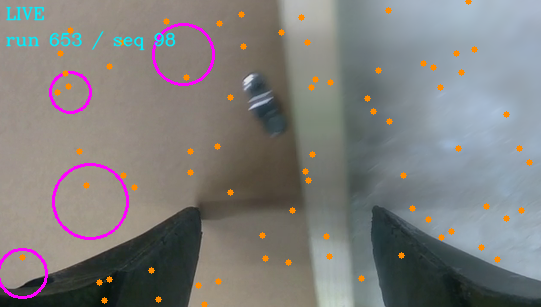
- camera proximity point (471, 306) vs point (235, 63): point (471, 306)
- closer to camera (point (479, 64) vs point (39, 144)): point (479, 64)
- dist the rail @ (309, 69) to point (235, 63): 3 cm
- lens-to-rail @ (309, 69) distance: 13 cm
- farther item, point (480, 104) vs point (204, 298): point (204, 298)
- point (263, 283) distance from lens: 19 cm
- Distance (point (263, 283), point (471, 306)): 13 cm
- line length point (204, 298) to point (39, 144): 11 cm
